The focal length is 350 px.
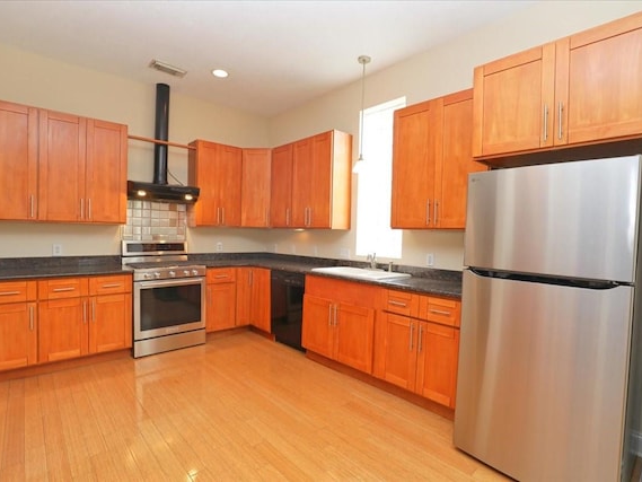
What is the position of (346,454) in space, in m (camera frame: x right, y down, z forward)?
(0.15, 1.28, 2.12)

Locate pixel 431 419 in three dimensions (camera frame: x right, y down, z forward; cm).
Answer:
(79, 128, 255)

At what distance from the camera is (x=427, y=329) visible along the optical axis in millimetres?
2619

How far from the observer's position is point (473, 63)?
2.99m

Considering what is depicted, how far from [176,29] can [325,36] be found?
50.4 inches

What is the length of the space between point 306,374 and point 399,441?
1204 millimetres

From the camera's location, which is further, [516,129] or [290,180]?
[290,180]

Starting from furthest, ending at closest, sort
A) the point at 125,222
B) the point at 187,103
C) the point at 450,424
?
the point at 187,103 > the point at 125,222 > the point at 450,424

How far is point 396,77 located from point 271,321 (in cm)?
300

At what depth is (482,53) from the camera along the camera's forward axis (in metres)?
2.94

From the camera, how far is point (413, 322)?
2.71 meters

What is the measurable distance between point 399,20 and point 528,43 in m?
0.98

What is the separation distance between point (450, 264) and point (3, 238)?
4227 millimetres

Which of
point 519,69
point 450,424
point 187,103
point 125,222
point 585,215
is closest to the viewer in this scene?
point 585,215

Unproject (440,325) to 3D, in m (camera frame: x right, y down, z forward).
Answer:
(0.86, 0.61, 2.54)

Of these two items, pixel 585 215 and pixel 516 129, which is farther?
pixel 516 129

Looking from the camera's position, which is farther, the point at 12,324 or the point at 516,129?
the point at 12,324

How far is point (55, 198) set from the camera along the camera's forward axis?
3314 mm

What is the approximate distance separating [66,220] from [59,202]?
7.1 inches

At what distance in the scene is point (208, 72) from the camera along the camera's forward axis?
3.85m

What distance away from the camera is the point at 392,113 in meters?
3.74

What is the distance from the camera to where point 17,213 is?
10.2 feet

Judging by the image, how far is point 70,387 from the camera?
112 inches
